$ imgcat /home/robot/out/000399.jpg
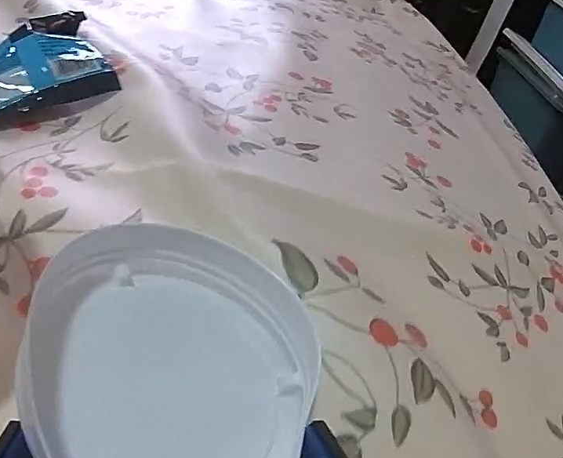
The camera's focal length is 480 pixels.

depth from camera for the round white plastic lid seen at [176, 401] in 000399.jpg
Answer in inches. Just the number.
4.6

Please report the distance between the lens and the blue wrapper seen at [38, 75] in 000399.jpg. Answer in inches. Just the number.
8.2

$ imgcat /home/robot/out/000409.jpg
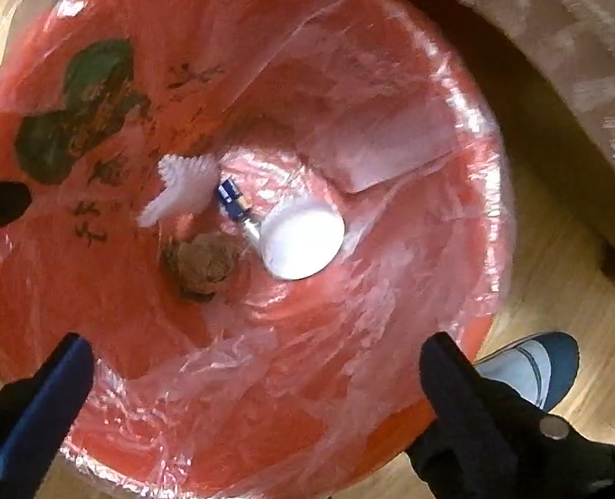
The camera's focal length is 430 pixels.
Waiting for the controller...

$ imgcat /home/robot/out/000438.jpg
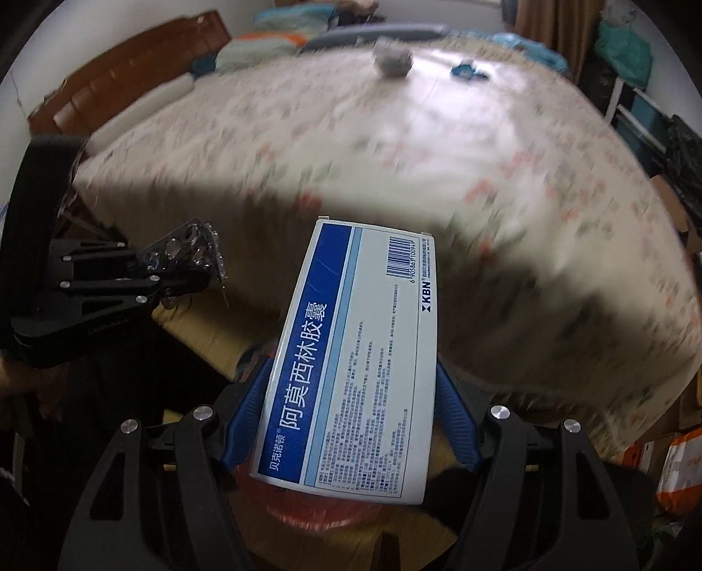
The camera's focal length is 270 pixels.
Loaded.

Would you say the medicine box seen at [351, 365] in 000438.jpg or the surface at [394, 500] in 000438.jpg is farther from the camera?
medicine box seen at [351, 365] in 000438.jpg

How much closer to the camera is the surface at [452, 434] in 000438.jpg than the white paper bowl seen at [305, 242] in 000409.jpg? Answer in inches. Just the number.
14.4

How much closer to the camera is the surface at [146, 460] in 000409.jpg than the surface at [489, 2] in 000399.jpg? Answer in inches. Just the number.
43.7

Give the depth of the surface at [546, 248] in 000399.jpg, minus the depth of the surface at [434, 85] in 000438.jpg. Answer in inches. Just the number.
-2.9

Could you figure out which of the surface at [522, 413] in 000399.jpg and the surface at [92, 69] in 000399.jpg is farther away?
surface at [92, 69] in 000399.jpg

